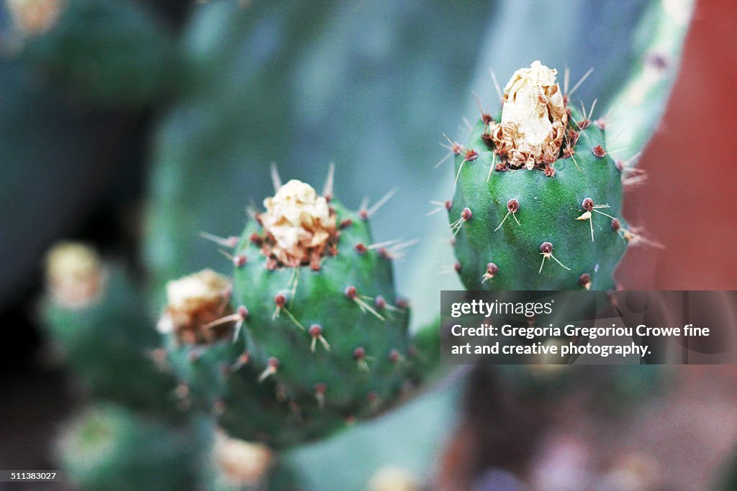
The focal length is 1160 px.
pixel <565, 28> further from lens than the dried cactus flower @ <530, 118>
A) Yes
B) No
Answer:
A
I'm trying to figure out how much farther back pixel <648, 113> is than pixel <499, 131>. Any idea?
A) 6 centimeters
B) 4 centimeters
Answer:
A
Tell me the distance from the camera to the cactus fruit @ <319, 302>.
A) 18 centimeters
B) 27 centimeters
C) 12 centimeters
Answer:
B
What depth would a depth sensor at the camera report for pixel <253, 302>?
A) 27 centimeters
B) 39 centimeters
Answer:
A
